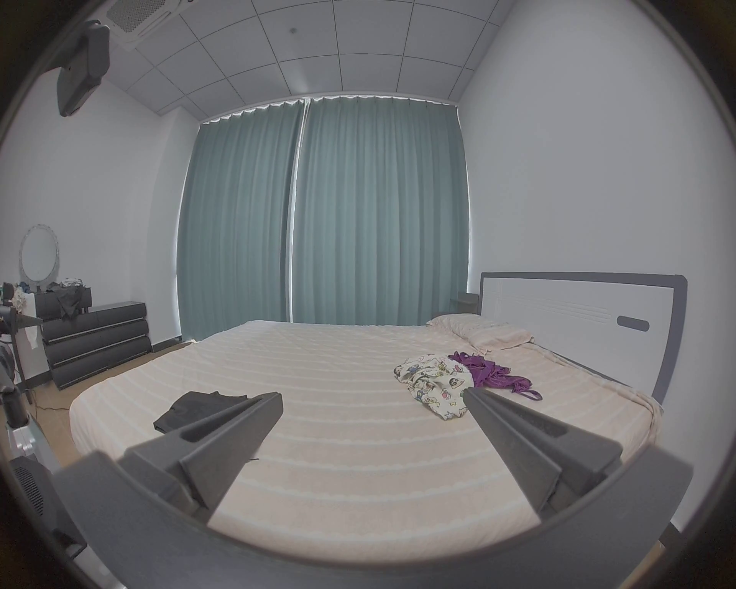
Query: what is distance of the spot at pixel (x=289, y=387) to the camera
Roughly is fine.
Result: 64 cm.
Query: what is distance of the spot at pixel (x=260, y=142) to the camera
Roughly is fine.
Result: 172 cm.
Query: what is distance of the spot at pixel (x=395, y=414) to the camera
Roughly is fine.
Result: 53 cm.
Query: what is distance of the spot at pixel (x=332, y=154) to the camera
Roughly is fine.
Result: 177 cm.
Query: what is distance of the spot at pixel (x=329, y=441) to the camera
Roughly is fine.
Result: 41 cm.
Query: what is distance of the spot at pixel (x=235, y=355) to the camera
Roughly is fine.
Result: 85 cm.
